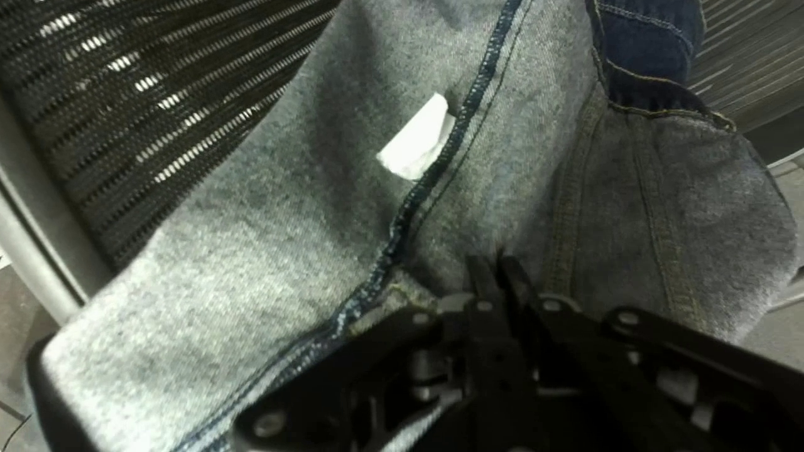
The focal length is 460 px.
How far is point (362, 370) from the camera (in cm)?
9.9
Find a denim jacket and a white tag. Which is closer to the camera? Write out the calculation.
Denim jacket: pixel (598, 179), depth ≈ 25.6 cm
White tag: pixel (409, 154), depth ≈ 18.4 cm
Comparison: 18.4 < 25.6
Closer to the camera: white tag
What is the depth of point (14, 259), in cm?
15.4
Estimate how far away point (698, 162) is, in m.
0.266
